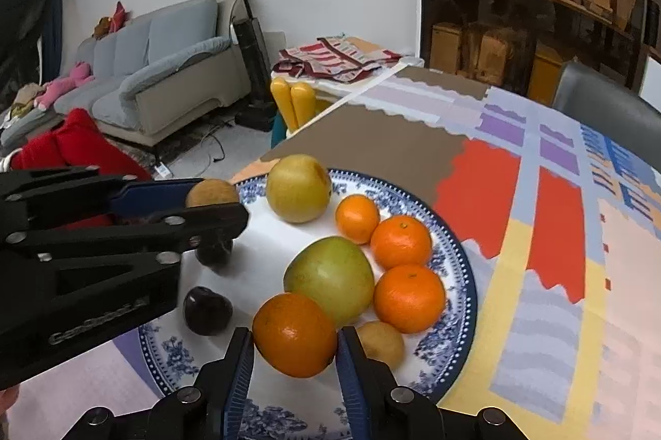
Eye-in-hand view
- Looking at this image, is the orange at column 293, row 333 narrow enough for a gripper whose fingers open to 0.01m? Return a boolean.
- false
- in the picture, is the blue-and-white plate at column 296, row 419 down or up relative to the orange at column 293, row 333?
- down
